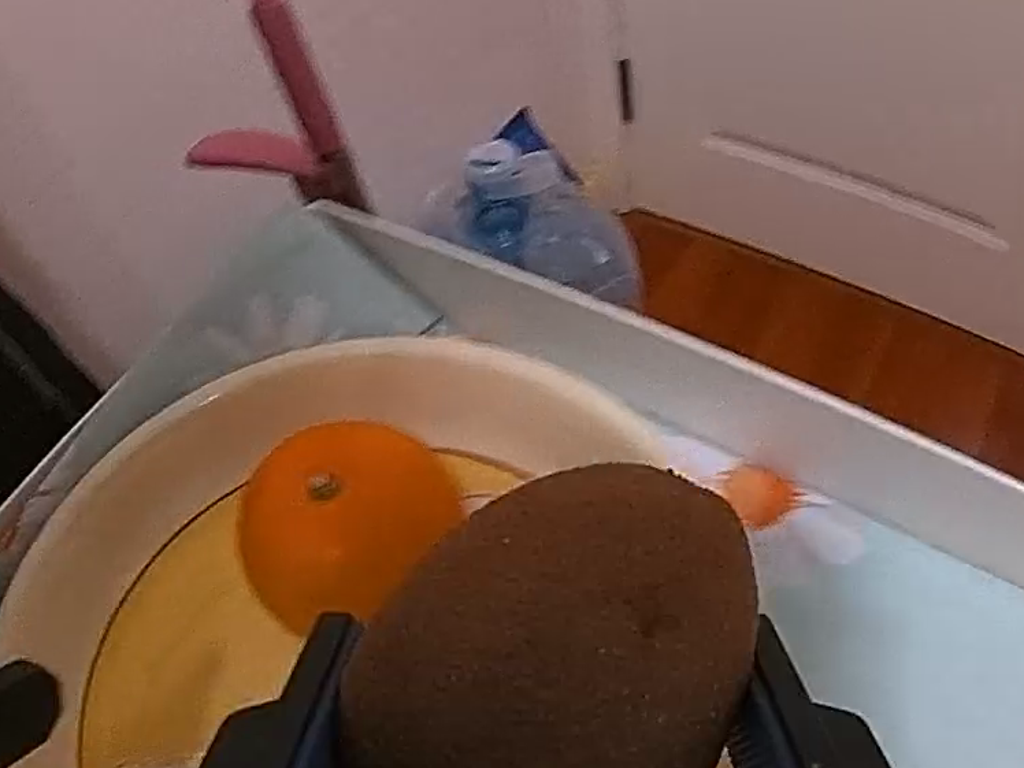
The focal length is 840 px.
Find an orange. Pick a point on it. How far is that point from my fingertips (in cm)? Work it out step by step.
Where the fingertips would meet: at (545, 654), depth ≈ 12.9 cm
Orange: at (345, 526), depth ≈ 18.4 cm
Forward = object depth − fingertip depth = 18.4 − 12.9 = 5.5 cm
Right of the fingertips ≈ -4.4 cm
Down from the fingertips ≈ -1.3 cm
Distance = √(forward² + right² + down²) = √(5.5² + (-4.4)² + (-1.3)²) = 7.2 cm
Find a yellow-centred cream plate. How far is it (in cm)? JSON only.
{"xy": [44, 629], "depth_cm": 19.9}
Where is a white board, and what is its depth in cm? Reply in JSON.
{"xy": [742, 396], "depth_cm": 21.4}
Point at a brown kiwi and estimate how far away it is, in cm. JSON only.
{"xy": [551, 697], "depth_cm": 8.6}
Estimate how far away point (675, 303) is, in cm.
130.6
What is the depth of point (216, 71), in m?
0.70
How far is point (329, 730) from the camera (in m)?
0.09
